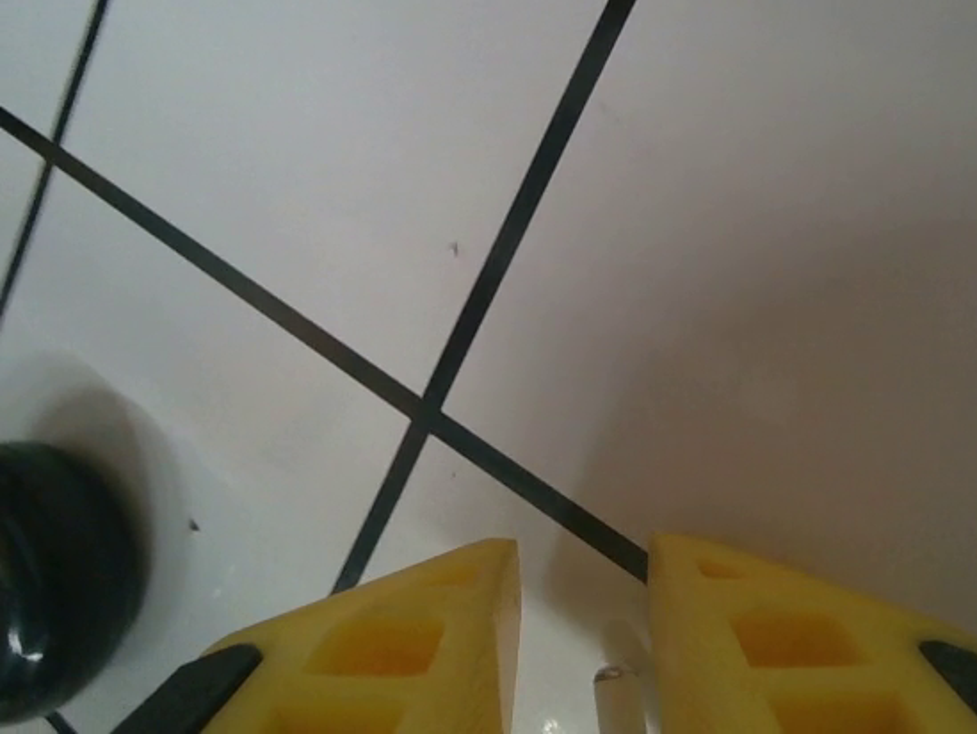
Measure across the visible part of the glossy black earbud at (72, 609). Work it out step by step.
Physical size ≈ 4.3 cm
Edges: (72, 453), (72, 697)
Size in pixels = 697 - 453 = 244 px
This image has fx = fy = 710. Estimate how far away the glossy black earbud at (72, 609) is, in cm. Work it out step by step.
Distance from the camera = focal length × physical size / size in pixels = 710 × 4.3 / 244 = 12.5 cm
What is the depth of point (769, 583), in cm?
7.4
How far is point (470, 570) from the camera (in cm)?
7.9
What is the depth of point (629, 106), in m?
0.10
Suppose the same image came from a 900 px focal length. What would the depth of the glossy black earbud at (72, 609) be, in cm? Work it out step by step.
Distance from the camera = focal length × physical size / size in pixels = 900 × 4.3 / 244 = 15.9 cm
